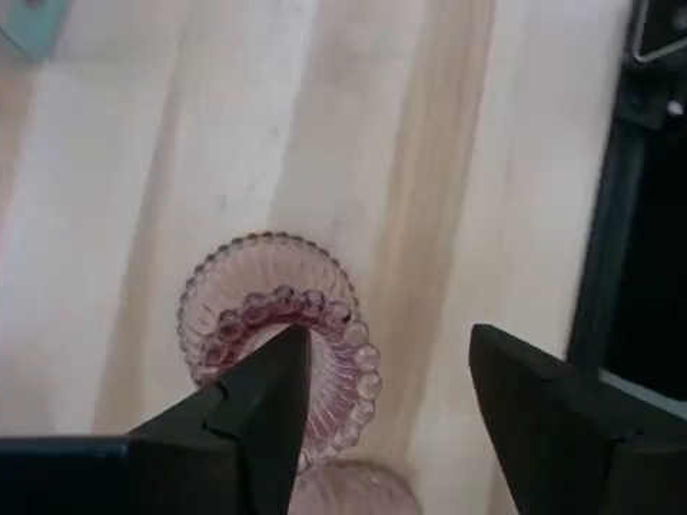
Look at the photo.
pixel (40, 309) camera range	16.3 cm
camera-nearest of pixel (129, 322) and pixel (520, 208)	pixel (129, 322)
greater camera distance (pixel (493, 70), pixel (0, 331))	pixel (493, 70)
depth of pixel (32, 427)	16.3 cm
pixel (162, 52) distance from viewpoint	17.0 cm
